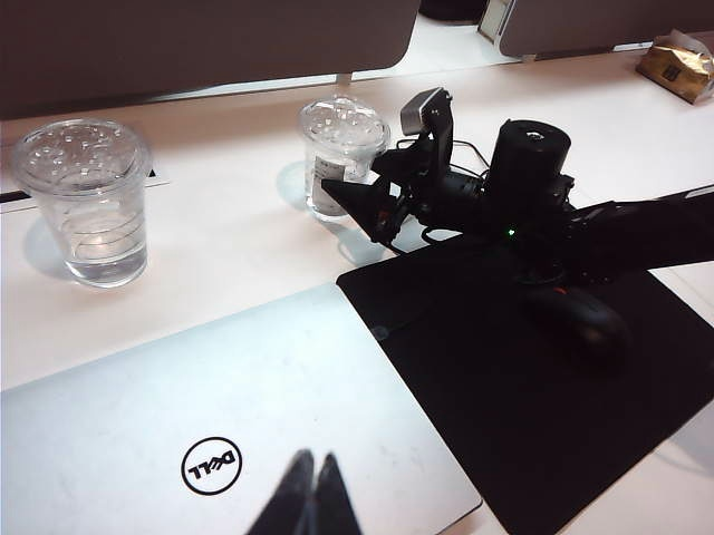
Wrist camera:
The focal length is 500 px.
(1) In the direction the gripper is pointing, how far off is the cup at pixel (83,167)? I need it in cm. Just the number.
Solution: 30
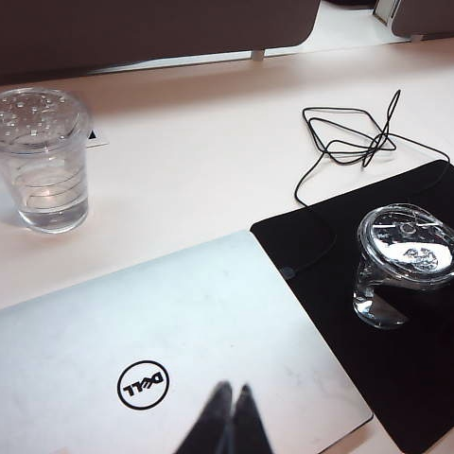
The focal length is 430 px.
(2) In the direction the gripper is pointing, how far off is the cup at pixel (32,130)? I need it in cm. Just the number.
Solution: 30
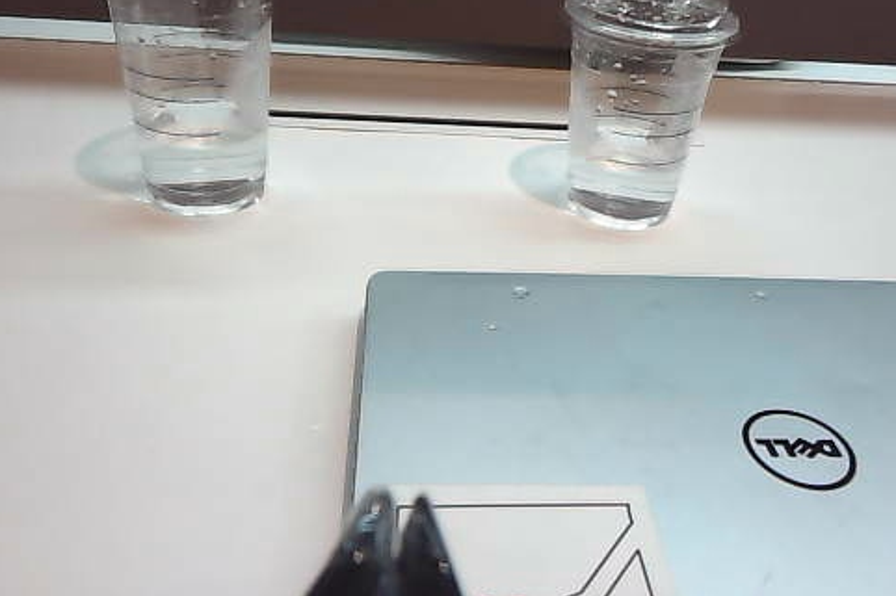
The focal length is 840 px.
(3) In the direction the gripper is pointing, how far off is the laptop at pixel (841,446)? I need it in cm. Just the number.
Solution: 17
